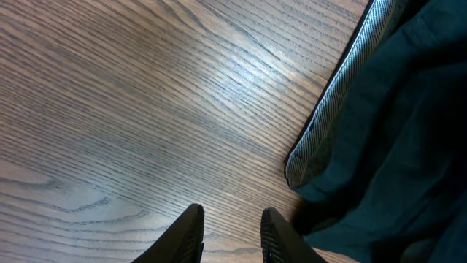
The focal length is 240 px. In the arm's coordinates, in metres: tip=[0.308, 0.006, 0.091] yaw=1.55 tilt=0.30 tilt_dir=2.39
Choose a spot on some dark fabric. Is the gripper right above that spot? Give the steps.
Dark fabric: at (420, 94)
Where the gripper would land: (207, 145)
Gap right in the picture ≈ 0.176 m
Gap up in the picture ≈ 0.043 m
Picture right, in the arm's axes = (cos(yaw), sin(yaw)) = (cos(1.55), sin(1.55)) = (0.021, 1.000)
Picture up, in the arm's axes = (-sin(yaw), cos(yaw)) = (-1.000, 0.021)
Move = gap right · picture right + gap up · picture up = 0.176 · (0.021, 1.000) + 0.043 · (-1.000, 0.021) = (-0.039, 0.177) m
Goal = tip + move = (0.308, 0.006) + (-0.039, 0.177) = (0.269, 0.183) m
Length of the move = √((-0.039)² + 0.177²) = 0.181 m
Lined up (within 0.02 m)? 0.181 ≥ 0.02, so no
